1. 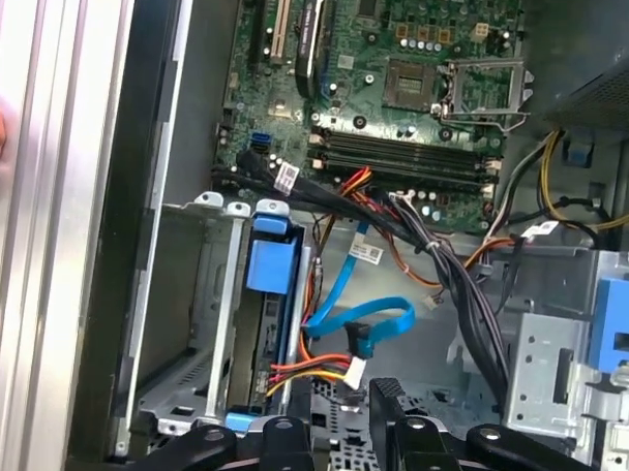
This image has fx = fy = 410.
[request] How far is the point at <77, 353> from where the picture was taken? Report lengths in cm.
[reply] 38.1
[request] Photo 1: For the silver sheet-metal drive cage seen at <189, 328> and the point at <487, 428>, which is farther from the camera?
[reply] silver sheet-metal drive cage seen at <189, 328>
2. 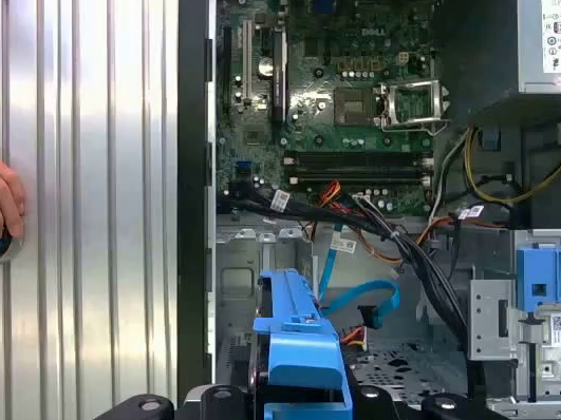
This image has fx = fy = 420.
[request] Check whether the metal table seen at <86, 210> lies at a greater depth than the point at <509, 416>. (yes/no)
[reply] yes
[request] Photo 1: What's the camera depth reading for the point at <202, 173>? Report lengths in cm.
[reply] 32.3
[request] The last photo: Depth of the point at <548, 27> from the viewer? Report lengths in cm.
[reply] 32.9
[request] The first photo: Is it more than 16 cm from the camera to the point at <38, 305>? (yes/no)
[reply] yes
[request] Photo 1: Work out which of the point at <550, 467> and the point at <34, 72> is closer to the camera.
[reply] point at <550, 467>
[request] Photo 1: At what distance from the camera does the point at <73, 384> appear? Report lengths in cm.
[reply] 38.1
